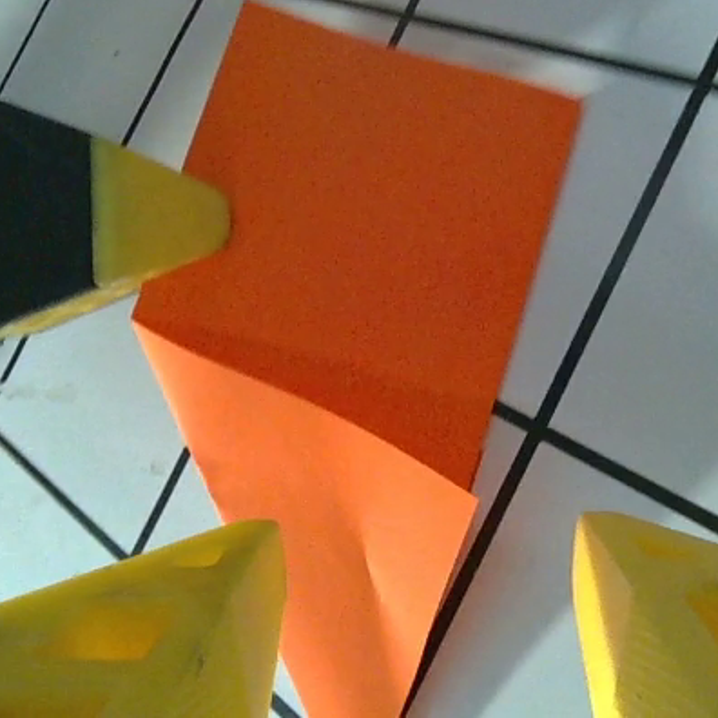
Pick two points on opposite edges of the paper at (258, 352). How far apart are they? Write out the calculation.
Real size ~ 9.7 cm
Endpoints: (133, 315), (488, 421)
Size in pixels = sqrt((488 - 133)**2 + (421 - 315)**2) = 370 px
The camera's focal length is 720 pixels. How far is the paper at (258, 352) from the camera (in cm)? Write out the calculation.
Depth = focal length * real size / size in pixels = 720 * 9.7 / 370 = 18.9 cm
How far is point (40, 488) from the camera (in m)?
0.26
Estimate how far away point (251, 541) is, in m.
0.08
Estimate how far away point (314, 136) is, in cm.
19.8
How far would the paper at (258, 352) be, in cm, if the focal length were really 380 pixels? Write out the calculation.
Depth = focal length * real size / size in pixels = 380 * 9.7 / 370 = 10.0 cm
